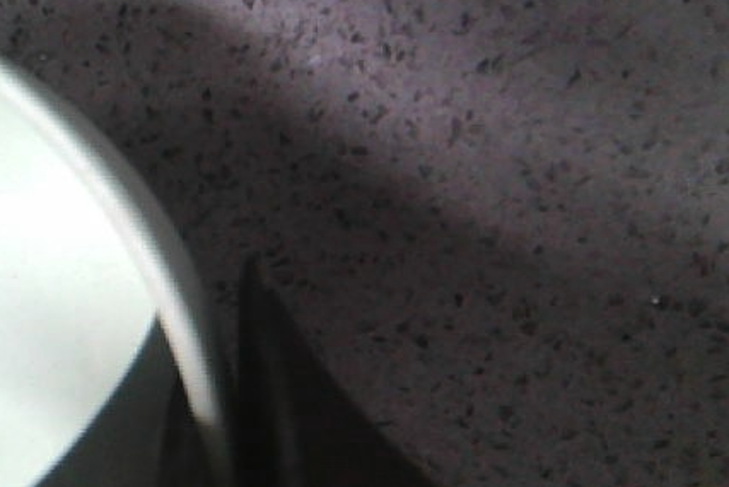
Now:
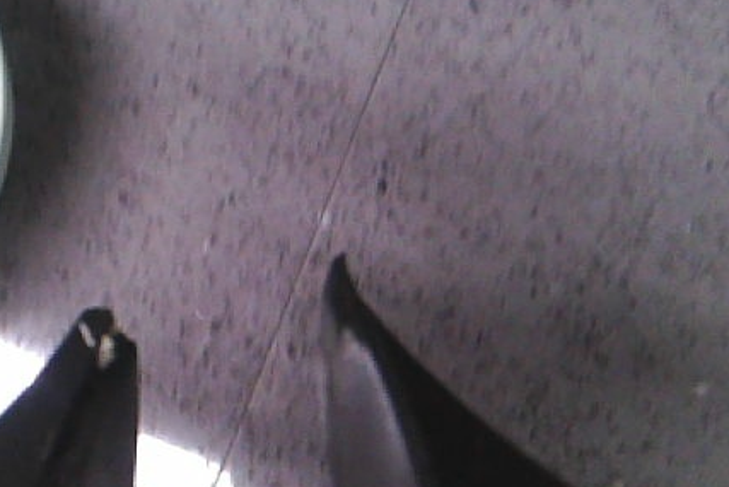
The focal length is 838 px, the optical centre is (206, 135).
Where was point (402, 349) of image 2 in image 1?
on the gripper
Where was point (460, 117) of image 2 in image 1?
out of view
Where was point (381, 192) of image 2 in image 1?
out of view
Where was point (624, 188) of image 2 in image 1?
out of view
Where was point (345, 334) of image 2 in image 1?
on the gripper
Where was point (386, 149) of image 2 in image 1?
out of view
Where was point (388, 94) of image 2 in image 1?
out of view
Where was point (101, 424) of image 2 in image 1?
on the gripper
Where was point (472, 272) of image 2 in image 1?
out of view
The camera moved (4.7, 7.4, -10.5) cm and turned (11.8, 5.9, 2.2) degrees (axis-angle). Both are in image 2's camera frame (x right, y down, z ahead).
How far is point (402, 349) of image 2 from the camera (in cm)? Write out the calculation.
Match in image 1: it moves with the camera, so can't triangulate
Depth: about 9.7 cm
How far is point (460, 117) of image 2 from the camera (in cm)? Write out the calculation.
Match in image 1: out of view, so can't triangulate
Depth: about 24.7 cm
